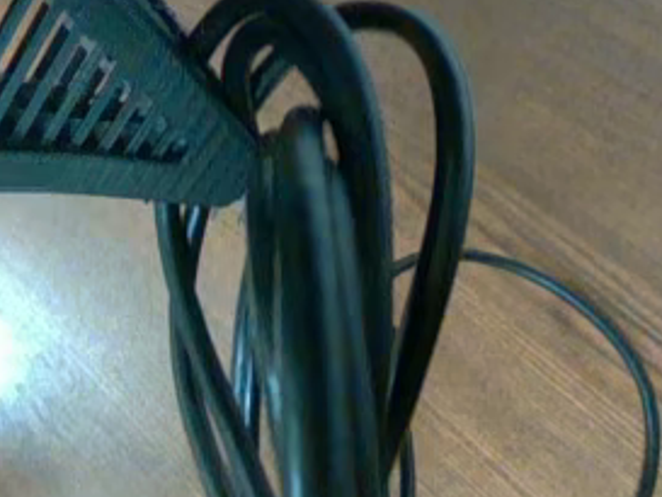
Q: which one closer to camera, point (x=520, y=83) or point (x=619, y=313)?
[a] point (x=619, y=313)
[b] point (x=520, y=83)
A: [a]
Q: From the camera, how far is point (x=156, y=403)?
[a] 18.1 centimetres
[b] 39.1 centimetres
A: [b]
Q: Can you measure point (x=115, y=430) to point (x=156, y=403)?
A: 2.5 centimetres.
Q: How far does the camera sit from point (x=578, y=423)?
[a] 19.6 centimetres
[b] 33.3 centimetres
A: [b]
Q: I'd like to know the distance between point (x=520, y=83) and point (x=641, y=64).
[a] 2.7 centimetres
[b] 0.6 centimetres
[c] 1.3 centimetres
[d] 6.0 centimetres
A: [d]
